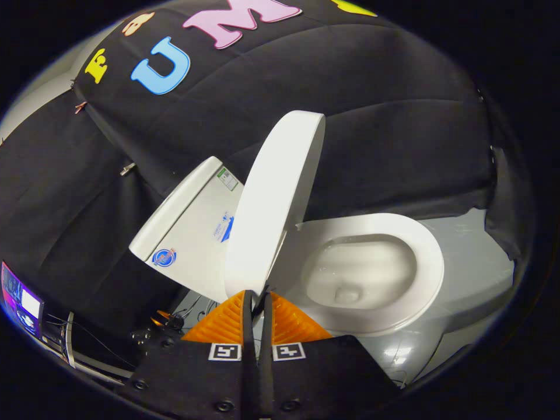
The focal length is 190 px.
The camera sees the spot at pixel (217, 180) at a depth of 45 centimetres.
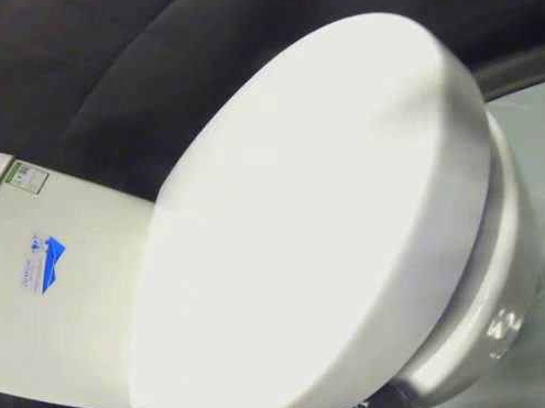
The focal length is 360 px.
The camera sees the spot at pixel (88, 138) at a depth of 75 centimetres.
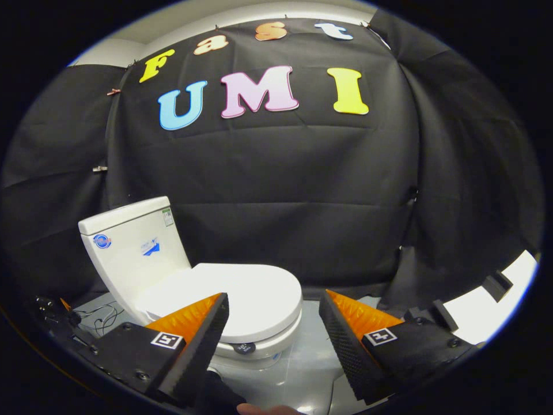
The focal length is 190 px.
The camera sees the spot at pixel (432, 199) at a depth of 63 centimetres.
